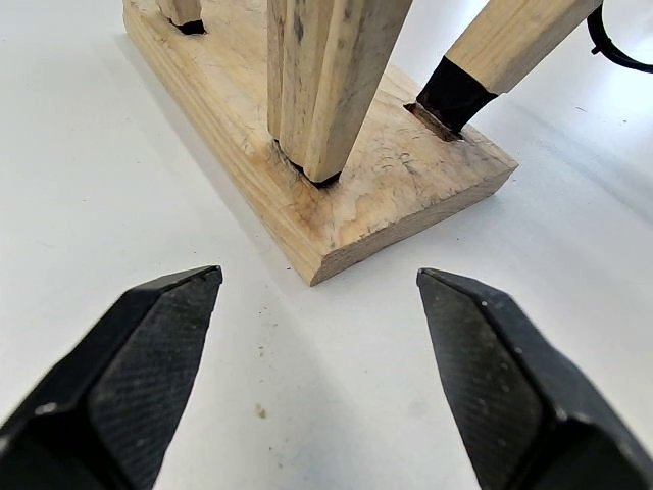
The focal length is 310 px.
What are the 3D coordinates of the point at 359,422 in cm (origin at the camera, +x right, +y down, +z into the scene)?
(1.2, 5.8, 11.1)

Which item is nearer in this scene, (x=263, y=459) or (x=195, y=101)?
(x=263, y=459)

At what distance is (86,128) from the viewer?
15.9 cm

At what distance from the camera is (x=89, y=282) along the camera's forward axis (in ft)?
0.391

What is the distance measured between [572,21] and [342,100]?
114 mm

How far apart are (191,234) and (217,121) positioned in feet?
0.183

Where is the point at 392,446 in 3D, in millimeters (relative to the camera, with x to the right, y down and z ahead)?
(23, 65, 109)

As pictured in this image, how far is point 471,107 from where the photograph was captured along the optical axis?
16.6 cm

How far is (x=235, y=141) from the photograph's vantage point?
5.51 inches

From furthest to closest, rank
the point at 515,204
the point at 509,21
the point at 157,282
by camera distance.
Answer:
the point at 515,204
the point at 509,21
the point at 157,282

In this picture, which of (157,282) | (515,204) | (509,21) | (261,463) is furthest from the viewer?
(515,204)

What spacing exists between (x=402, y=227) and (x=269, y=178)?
6.3 cm

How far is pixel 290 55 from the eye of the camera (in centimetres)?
9.4

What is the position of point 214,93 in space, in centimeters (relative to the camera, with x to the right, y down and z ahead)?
(-5.5, -8.3, 15.4)

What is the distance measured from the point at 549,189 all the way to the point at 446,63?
0.117 metres

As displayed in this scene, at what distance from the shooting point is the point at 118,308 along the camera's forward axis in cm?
6.4

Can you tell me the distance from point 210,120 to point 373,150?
0.082 m

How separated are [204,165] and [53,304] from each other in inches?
3.53

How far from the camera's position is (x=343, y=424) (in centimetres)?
11.0

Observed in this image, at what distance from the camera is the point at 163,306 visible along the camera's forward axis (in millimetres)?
68

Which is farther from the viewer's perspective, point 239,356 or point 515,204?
point 515,204

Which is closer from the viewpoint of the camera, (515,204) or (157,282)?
(157,282)

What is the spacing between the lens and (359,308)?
0.442ft
